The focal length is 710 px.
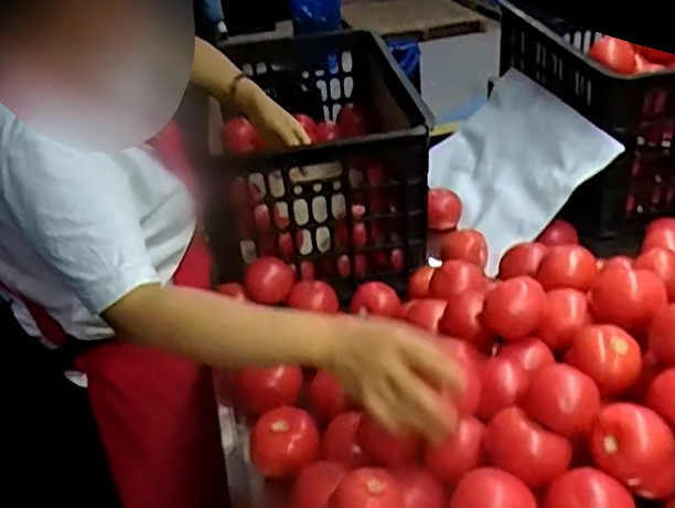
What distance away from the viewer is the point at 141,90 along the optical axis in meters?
1.066

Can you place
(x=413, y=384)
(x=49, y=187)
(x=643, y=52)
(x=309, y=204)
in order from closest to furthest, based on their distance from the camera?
1. (x=413, y=384)
2. (x=49, y=187)
3. (x=309, y=204)
4. (x=643, y=52)

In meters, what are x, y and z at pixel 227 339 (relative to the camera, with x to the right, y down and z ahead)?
(-0.112, 0.087, 0.721)

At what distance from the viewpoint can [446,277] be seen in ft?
2.961

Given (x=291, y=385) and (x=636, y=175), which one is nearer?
(x=291, y=385)

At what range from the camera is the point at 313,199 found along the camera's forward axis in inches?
38.50

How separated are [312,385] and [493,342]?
215 mm

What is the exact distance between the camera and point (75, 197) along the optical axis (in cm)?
75.9

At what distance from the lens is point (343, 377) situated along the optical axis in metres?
0.676

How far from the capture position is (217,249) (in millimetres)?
1079

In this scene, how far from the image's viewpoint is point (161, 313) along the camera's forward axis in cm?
72.2

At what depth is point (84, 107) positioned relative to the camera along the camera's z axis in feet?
3.245

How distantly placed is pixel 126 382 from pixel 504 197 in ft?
2.137

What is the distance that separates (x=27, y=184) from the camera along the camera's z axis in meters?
0.729

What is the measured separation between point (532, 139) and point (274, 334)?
0.670m

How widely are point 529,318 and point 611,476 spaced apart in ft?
0.597

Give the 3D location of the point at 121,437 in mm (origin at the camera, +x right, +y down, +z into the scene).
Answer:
(-299, 255, 982)

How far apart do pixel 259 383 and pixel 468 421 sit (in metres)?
0.269

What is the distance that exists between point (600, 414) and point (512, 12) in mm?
904

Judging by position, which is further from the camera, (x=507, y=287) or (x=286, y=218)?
(x=286, y=218)

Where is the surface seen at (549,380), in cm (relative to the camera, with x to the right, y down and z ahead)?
(19.1, 11.4, 63.7)

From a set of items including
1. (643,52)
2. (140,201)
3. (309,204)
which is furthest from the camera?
(643,52)

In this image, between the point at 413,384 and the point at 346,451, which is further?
the point at 346,451
